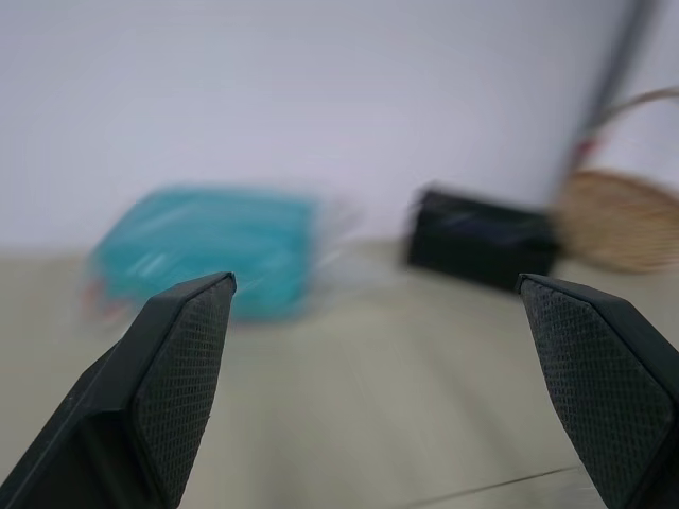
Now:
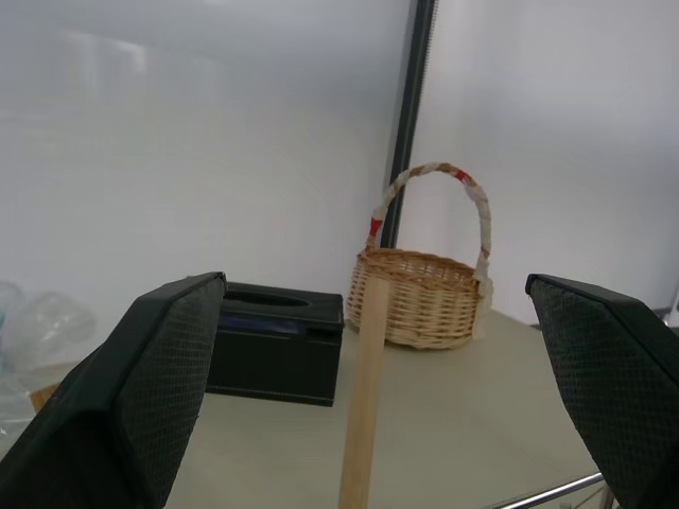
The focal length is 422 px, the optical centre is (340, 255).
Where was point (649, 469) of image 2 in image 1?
on the gripper
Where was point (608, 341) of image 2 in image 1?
on the gripper
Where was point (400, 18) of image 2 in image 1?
out of view
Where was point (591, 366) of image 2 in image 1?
on the gripper
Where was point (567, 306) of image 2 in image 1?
on the gripper
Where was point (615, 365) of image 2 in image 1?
on the gripper
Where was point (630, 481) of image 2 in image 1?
on the gripper
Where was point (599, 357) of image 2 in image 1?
on the gripper
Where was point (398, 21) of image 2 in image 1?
out of view
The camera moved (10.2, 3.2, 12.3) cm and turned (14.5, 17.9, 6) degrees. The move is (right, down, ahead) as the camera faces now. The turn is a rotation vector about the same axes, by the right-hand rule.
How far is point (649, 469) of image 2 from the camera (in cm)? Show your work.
Match in image 1: it moves with the camera, so can't triangulate
Estimated depth ≈ 6.4 cm
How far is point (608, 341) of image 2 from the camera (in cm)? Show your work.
Match in image 1: it moves with the camera, so can't triangulate
Estimated depth ≈ 7.3 cm
